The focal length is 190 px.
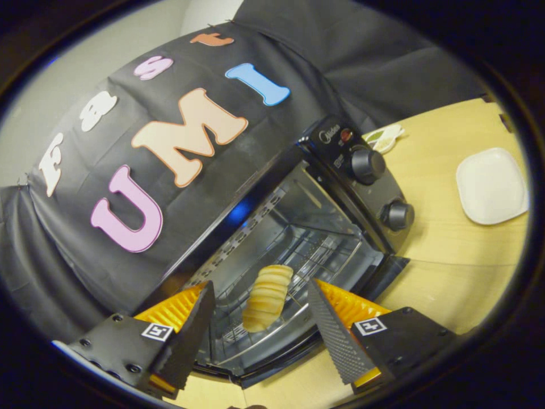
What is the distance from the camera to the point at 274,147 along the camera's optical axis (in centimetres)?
64.9

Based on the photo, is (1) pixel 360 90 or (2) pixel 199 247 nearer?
(2) pixel 199 247

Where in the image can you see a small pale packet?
[385, 136]

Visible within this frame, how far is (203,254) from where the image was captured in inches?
4.91

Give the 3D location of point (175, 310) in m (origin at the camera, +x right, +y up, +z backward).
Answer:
(-0.058, -0.073, -0.083)

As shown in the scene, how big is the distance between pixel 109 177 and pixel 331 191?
2.270 ft

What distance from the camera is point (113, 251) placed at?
47.2 cm

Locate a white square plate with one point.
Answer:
[491, 185]

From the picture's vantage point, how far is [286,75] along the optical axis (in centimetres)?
65.8

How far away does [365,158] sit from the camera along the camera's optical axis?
142 millimetres

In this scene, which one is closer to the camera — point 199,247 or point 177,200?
point 199,247

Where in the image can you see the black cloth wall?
(382, 62)

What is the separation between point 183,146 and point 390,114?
36.44 inches

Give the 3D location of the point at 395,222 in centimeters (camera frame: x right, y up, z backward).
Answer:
(12.6, -2.0, -16.0)

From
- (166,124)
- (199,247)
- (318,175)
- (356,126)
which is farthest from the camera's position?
(356,126)

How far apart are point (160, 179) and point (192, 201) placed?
14.1 centimetres

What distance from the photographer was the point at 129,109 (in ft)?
1.507

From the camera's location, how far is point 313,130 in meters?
0.138

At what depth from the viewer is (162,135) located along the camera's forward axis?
51.1 cm

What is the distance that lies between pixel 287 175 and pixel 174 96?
69.5 centimetres
